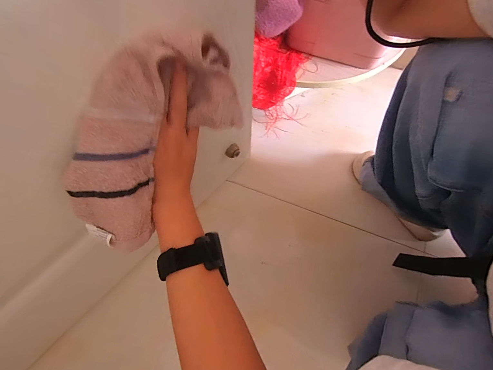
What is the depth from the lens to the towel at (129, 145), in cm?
22.1
